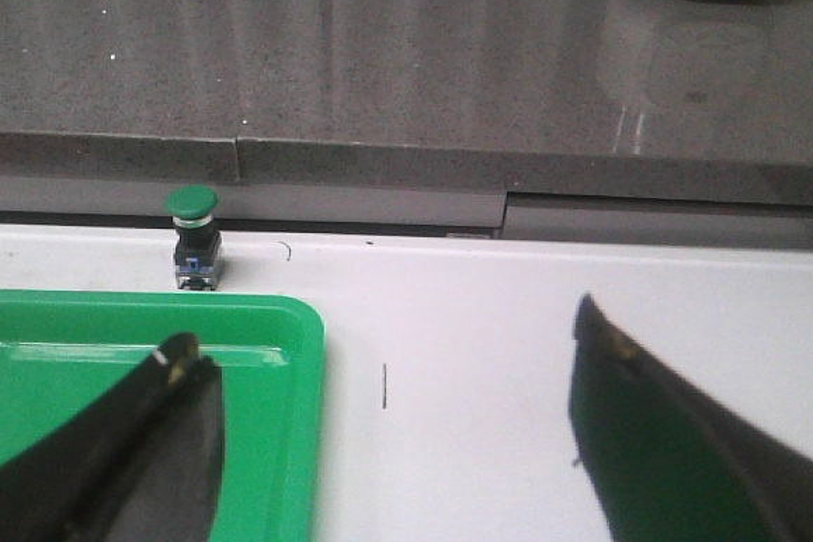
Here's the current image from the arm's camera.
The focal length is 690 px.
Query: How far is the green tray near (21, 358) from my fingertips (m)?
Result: about 0.437 m
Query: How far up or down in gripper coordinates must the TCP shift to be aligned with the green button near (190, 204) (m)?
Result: down by 0.118 m
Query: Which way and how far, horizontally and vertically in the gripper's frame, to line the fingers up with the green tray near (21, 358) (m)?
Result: left by 0.245 m; down by 0.201 m
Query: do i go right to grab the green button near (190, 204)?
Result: no
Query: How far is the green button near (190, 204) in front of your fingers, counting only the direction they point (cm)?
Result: about 37.2 cm
